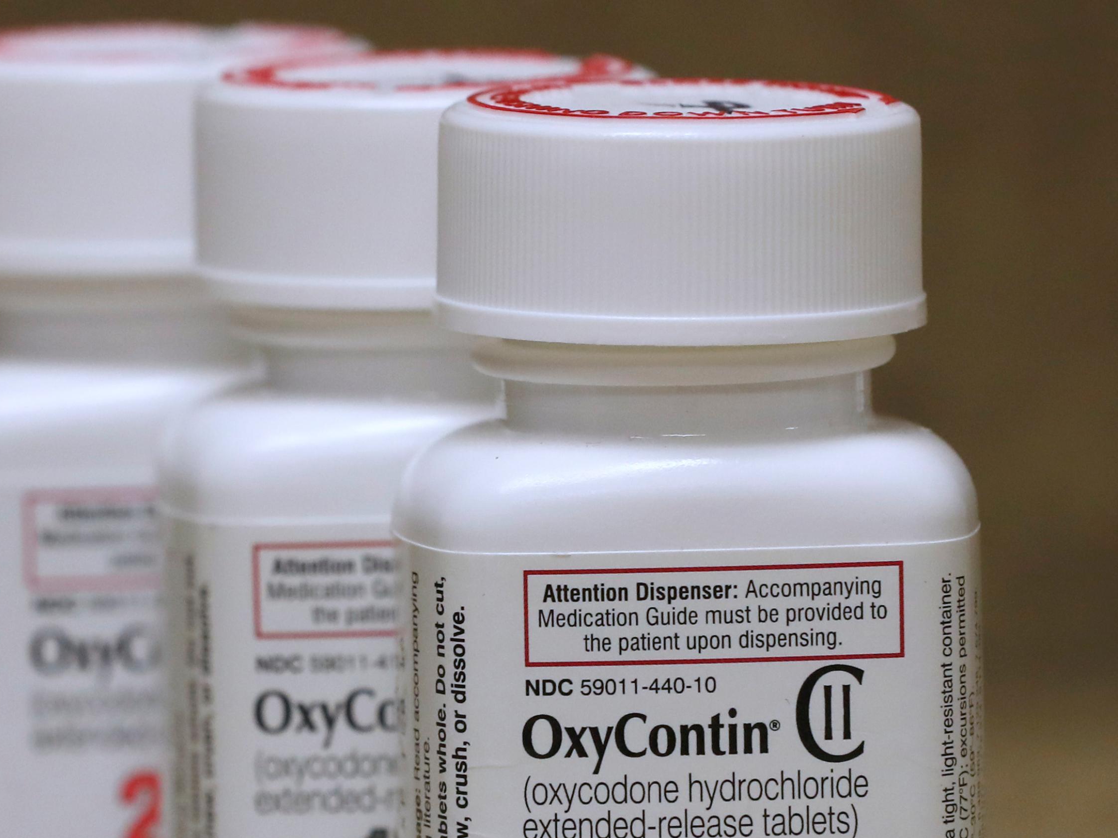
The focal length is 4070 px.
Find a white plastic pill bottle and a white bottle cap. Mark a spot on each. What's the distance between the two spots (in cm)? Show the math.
White plastic pill bottle: pixel (690, 638), depth ≈ 32.3 cm
White bottle cap: pixel (681, 212), depth ≈ 31.6 cm
Gap across the image ≈ 3.3 cm
Depth gap = 32.3 - 31.6 = 0.7 cm
Distance = √(gap across the image² + depth gap²) = √(3.3² + 0.7²) = 3.4 cm
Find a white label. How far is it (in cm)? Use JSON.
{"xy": [696, 810], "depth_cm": 32.5}
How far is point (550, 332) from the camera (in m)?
0.319
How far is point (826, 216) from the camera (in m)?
0.319
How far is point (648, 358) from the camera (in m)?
0.320
